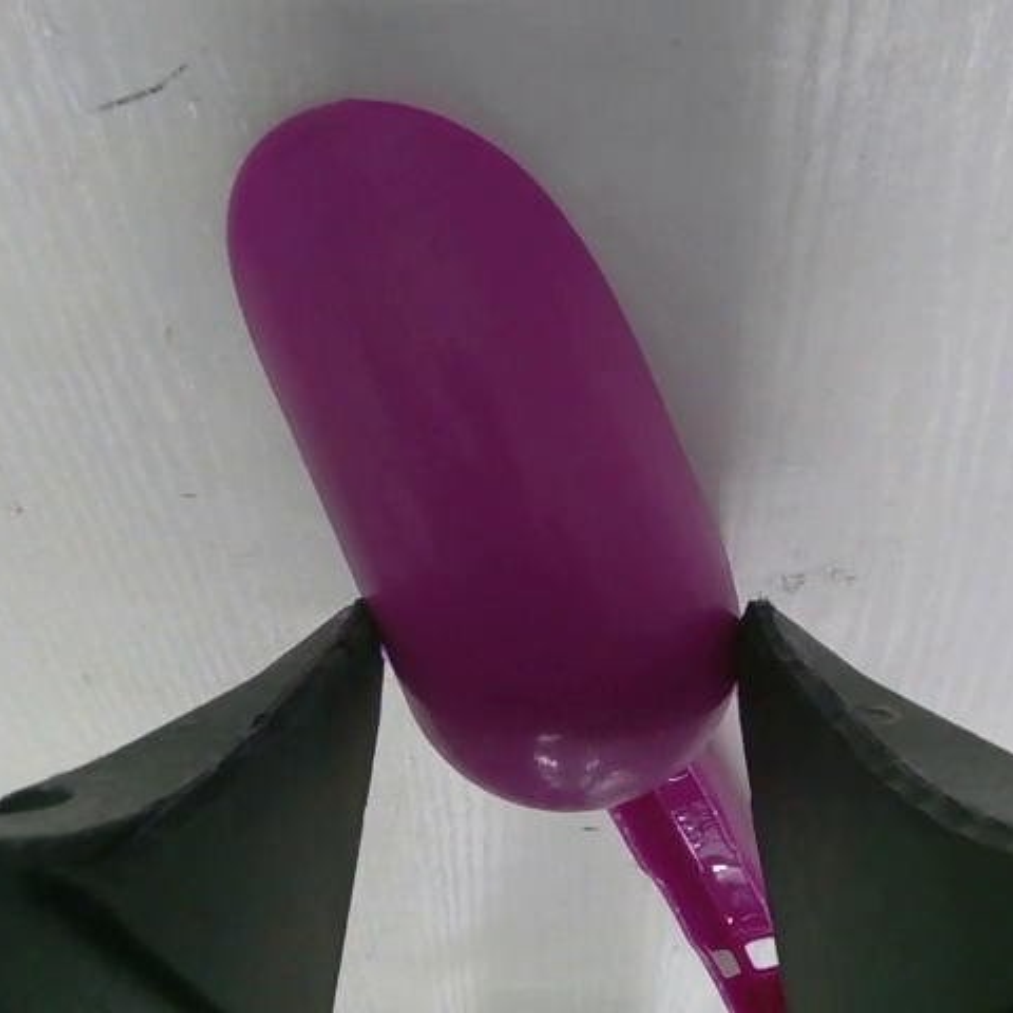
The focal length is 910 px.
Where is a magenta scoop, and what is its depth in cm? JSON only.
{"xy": [475, 423], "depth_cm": 12.4}
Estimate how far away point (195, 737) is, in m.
0.090
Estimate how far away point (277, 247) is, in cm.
12.4
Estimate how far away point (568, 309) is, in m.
0.129
